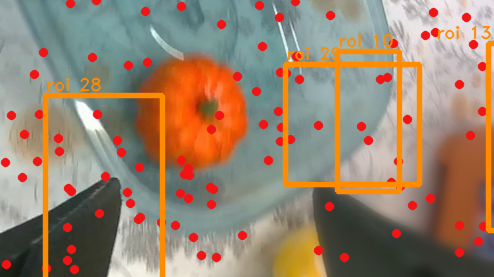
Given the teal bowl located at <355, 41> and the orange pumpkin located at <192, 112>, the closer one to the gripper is the orange pumpkin.
